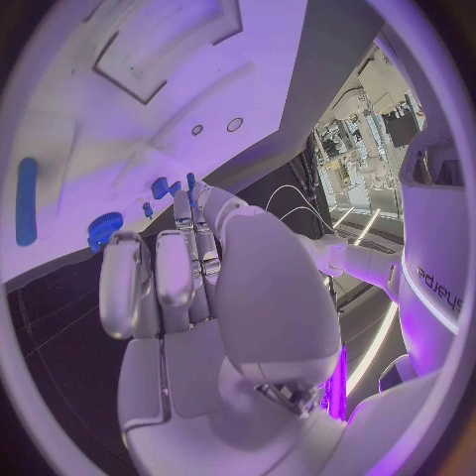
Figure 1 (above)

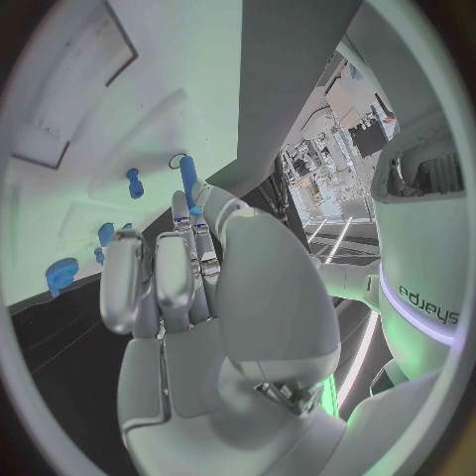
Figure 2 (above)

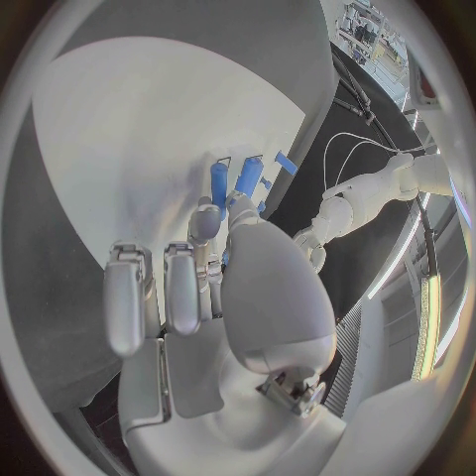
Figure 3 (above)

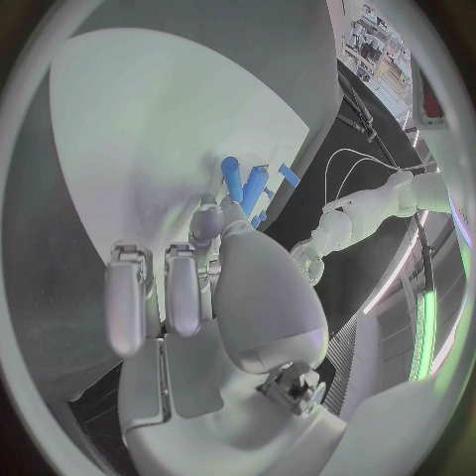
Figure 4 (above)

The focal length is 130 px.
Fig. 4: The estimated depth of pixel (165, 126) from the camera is 6.4 cm.
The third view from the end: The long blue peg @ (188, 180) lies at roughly 12.7 cm from the camera.
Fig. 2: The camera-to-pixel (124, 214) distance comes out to 14.3 cm.
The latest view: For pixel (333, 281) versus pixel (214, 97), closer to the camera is pixel (214, 97).
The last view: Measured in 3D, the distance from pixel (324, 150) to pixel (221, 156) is 67.1 cm.
